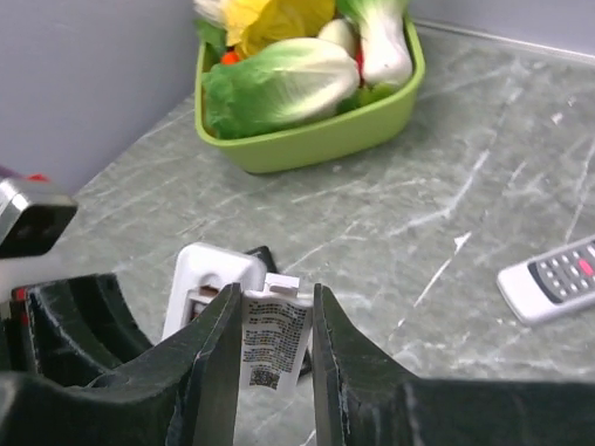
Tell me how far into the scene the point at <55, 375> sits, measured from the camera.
247 mm
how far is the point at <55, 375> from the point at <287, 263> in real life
282 mm
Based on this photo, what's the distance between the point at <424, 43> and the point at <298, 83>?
285 mm
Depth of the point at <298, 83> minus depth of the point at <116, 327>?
198 mm
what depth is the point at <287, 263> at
498 mm
